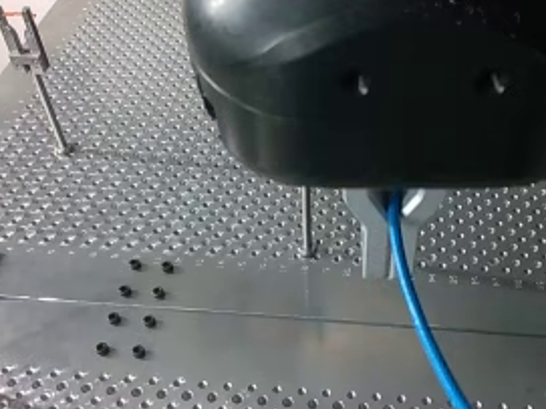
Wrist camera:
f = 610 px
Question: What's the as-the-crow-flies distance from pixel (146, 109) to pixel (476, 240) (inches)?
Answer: 16.4 in.

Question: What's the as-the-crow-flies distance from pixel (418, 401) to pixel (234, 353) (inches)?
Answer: 6.1 in.

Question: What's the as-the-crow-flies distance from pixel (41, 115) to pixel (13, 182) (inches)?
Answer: 4.4 in.

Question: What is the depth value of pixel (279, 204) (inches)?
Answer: 25.1 in.

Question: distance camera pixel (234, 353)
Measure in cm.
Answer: 51.6 cm.

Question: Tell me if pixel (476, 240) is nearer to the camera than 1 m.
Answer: Yes.

